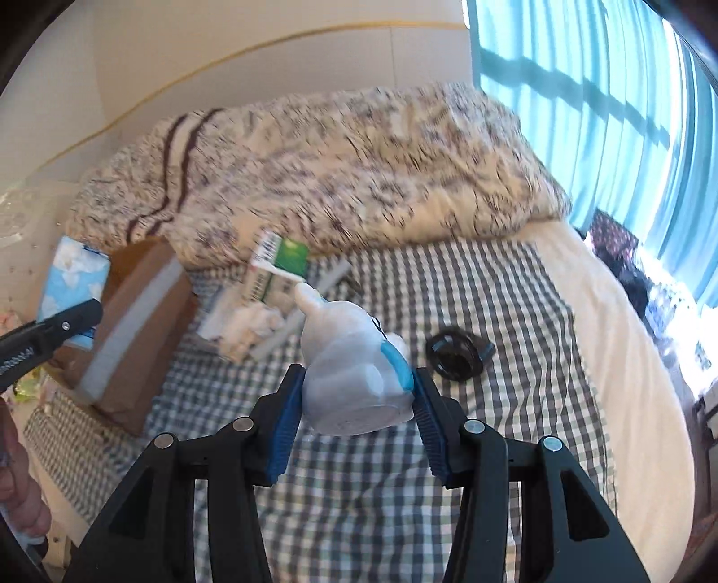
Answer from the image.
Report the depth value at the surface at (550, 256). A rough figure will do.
I'd estimate 16 inches.
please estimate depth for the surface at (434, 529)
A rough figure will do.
It's about 7 inches away.
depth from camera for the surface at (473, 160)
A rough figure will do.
It's about 17 inches away.
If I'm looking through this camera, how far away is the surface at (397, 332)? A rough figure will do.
Its depth is about 14 inches.
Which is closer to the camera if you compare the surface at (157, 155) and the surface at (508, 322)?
Should be the surface at (508, 322).
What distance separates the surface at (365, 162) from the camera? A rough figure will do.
22 inches or so.
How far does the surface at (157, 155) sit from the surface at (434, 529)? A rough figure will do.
It's about 44 inches.
